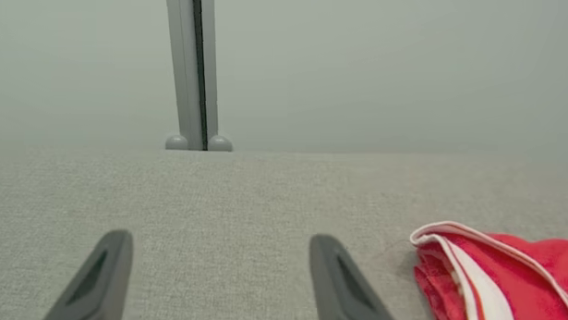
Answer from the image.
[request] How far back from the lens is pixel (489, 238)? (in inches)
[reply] 10.8 inches.
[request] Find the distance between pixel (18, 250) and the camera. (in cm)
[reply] 28.4 centimetres.
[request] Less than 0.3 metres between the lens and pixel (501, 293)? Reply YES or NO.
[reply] YES.
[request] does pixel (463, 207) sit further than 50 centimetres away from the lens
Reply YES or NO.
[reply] NO.
